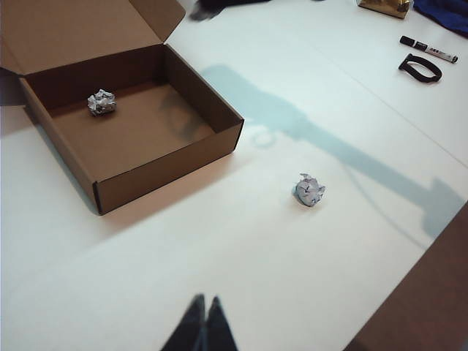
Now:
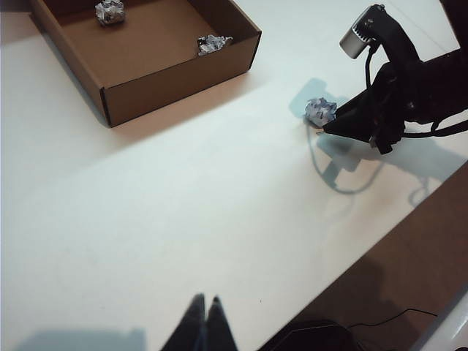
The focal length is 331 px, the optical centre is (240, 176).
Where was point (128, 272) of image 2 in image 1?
out of view
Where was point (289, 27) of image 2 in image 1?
[269, 109]
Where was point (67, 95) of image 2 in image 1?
[58, 185]
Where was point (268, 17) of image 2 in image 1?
[249, 101]
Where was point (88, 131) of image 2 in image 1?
[78, 220]
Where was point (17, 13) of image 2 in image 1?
[11, 106]
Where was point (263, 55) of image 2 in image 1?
[246, 136]
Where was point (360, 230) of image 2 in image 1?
[351, 308]
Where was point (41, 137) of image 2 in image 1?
[30, 229]
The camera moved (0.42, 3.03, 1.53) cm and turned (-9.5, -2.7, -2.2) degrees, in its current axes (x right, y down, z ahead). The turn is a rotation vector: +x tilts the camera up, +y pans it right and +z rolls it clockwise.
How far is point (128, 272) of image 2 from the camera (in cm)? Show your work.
Same point in image 1: out of view, so can't triangulate
Estimated depth ≈ 31.3 cm
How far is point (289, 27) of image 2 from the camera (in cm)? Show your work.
Same point in image 1: (269, 109)
Lens distortion: small
Without the rotation = (269, 109) rotated by (9.5, 2.7, 2.2) degrees = (290, 50)
Disparity in y = 50 - 27 = 23 px
Pixels from centre = 50 - 176 = -126 px
Depth = (focal length * move down - pixels from centre * move ahead) / disparity = (331 * 3.03 - (-126) * 1.53) / 23 = (1002.93 - (-192.78)) / 23 = 1195.71 / 23 = 52.0 cm
